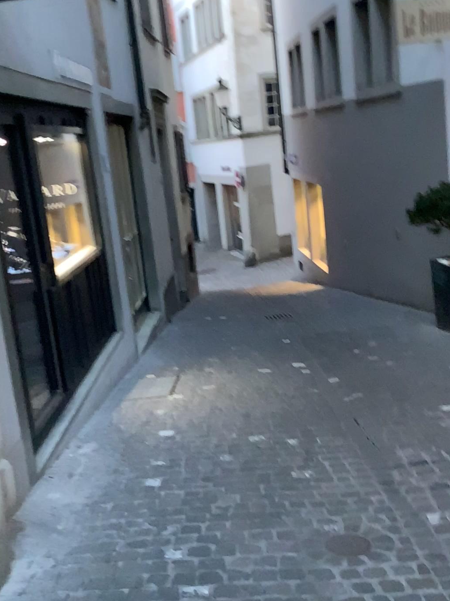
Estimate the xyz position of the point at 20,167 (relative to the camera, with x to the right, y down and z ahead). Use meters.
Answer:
(-1.28, -0.83, 4.34)

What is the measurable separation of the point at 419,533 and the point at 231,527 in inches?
30.6

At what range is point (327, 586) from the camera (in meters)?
2.55

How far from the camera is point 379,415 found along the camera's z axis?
15.0ft

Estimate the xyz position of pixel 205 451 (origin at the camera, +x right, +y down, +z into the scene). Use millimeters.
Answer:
(-116, 877, 4116)

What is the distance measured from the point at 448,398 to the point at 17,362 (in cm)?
281

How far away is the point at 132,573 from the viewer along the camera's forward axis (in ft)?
8.90

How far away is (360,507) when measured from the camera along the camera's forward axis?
321cm

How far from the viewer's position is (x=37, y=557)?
2.92m

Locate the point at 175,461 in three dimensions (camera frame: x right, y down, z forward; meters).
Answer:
(-0.28, 0.91, 3.99)

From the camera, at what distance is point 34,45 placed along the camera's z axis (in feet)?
15.2

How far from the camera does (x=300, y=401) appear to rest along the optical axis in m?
5.01

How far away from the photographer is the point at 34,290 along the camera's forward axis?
4.46 meters

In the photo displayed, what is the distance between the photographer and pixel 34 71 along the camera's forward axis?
4.54 m
